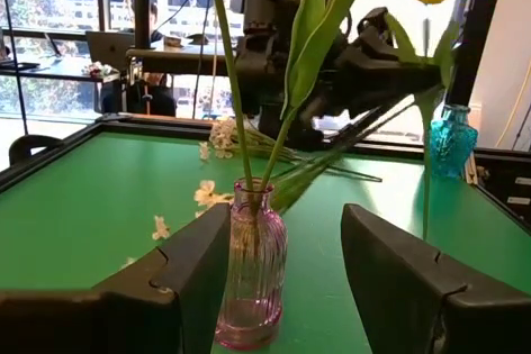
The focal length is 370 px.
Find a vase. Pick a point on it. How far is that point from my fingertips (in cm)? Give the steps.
Where the fingertips would meet: at (289, 219), depth ≈ 11.0 cm
Vase: at (452, 135), depth ≈ 66.6 cm
Forward = object depth - fingertip depth = 66.6 - 11.0 = 55.6 cm
Right of the fingertips ≈ 35.3 cm
Down from the fingertips ≈ -5.6 cm
Straight-line distance = √(forward² + right² + down²) = √(55.6² + 35.3² + (-5.6)²) = 66.1 cm
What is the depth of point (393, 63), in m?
0.30
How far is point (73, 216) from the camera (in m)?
0.45
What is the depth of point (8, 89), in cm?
304.6
